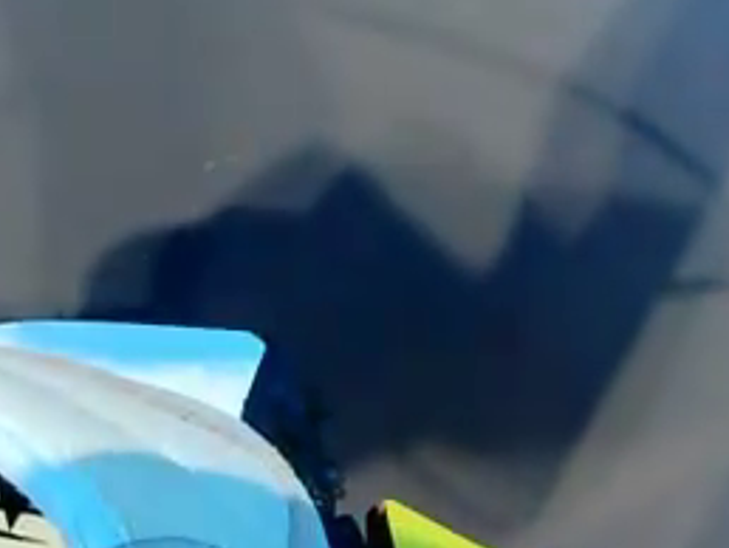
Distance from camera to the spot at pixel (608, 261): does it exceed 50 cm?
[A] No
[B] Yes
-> A
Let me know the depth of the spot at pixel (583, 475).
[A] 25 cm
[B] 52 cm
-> A
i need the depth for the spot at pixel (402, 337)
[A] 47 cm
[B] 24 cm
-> B
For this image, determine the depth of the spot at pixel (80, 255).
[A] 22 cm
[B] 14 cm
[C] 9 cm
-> A
